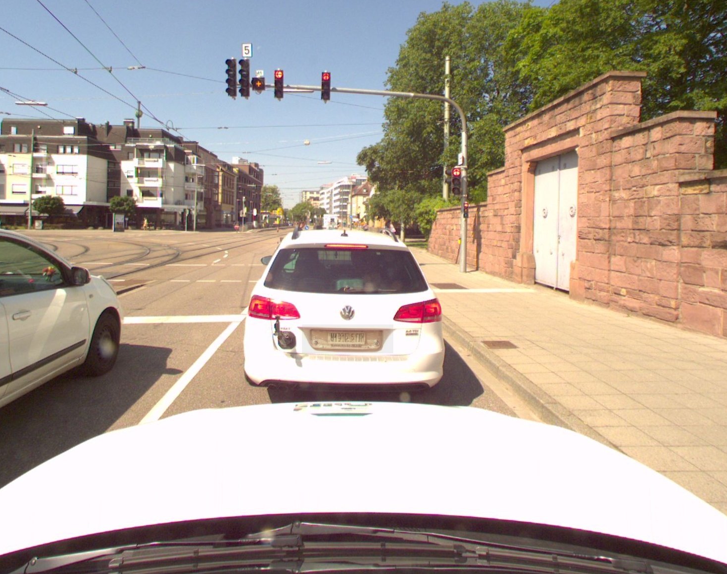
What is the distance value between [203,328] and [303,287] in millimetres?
3624

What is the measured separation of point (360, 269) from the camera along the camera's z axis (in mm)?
3985

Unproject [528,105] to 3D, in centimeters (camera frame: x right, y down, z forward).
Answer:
(533, -583, 1545)

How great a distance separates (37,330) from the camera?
3609mm

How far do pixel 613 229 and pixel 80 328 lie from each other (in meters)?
7.77

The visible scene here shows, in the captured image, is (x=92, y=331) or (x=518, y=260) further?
(x=518, y=260)

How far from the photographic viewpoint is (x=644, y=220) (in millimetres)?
7362

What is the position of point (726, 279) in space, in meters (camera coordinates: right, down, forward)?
(4.22, -0.13, 6.03)

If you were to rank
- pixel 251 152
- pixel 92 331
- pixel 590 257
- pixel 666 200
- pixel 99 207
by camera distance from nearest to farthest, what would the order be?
pixel 92 331
pixel 666 200
pixel 590 257
pixel 251 152
pixel 99 207

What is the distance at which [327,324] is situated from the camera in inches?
149

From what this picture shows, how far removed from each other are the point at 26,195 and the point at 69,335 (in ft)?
235

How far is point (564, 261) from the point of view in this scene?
34.0ft

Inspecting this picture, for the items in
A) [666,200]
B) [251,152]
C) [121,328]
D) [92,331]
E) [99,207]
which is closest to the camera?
[92,331]

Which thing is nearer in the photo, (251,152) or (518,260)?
(518,260)

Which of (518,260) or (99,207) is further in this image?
(99,207)

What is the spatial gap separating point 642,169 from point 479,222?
8.00 m

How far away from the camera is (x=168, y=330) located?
6.69m

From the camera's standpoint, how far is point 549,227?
10980 mm

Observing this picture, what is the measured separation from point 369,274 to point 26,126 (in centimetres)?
7843

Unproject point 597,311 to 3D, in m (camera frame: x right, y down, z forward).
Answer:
(3.65, 0.34, 8.06)

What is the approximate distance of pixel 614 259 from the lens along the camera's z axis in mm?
8143

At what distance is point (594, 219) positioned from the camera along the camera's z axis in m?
8.58

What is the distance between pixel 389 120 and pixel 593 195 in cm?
1956
